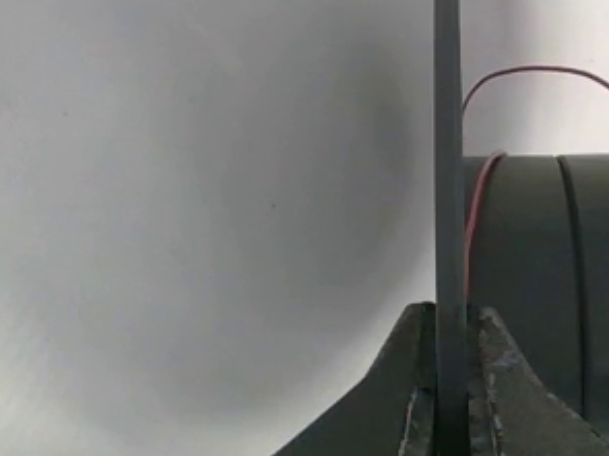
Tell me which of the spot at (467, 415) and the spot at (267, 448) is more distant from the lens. the spot at (267, 448)
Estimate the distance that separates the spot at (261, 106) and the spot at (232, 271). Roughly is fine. 5 centimetres
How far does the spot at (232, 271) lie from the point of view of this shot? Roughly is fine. 26 centimetres
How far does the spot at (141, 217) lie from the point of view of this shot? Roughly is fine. 24 centimetres
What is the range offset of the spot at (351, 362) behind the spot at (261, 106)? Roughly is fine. 6 centimetres
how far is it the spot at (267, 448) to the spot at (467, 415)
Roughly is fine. 21 centimetres
